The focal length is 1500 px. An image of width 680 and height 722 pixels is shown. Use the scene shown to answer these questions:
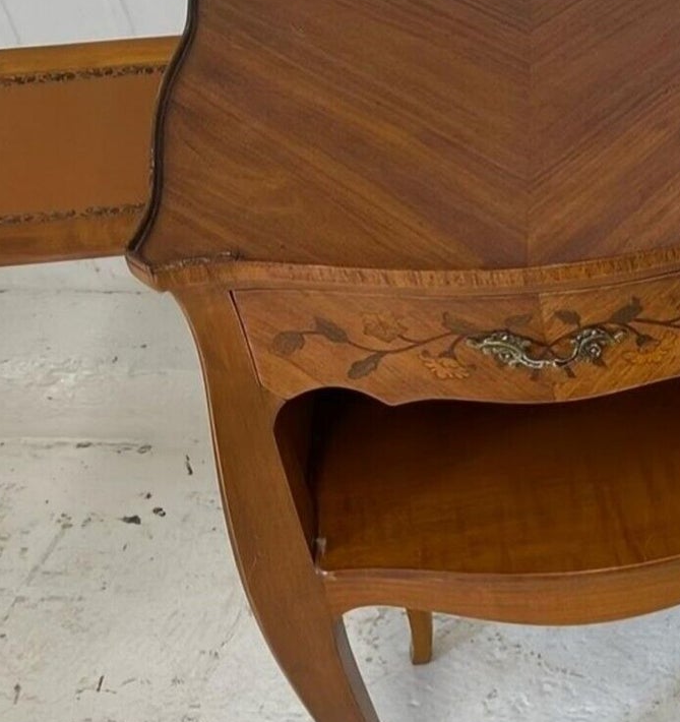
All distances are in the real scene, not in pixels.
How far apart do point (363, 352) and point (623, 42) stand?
31 cm

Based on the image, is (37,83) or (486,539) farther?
(37,83)

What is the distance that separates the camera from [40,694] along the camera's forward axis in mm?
1604

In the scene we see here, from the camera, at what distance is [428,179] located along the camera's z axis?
0.96 metres

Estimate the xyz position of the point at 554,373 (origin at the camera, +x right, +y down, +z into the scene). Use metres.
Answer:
(0.13, 0.01, 0.92)

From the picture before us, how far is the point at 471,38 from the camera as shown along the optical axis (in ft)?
3.54

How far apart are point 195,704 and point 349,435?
511mm

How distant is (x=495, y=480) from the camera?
1111mm

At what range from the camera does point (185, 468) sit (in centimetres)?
183

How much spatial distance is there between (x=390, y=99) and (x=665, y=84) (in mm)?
190

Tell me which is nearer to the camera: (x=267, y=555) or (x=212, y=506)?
(x=267, y=555)

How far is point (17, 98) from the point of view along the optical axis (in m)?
1.29

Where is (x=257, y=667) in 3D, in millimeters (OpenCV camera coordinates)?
(-83, 314, 1573)

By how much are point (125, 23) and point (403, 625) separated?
0.70m

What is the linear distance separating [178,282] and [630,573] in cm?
38

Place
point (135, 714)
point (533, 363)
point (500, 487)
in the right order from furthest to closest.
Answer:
1. point (135, 714)
2. point (500, 487)
3. point (533, 363)

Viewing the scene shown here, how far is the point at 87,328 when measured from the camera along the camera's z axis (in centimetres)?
186

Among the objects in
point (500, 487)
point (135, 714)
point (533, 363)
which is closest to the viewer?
point (533, 363)

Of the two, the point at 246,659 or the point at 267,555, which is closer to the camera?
the point at 267,555

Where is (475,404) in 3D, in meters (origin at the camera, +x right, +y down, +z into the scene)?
(0.11, 0.03, 1.18)

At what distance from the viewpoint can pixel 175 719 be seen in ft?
5.06

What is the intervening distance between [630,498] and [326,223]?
0.32 meters

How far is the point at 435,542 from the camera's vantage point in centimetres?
108
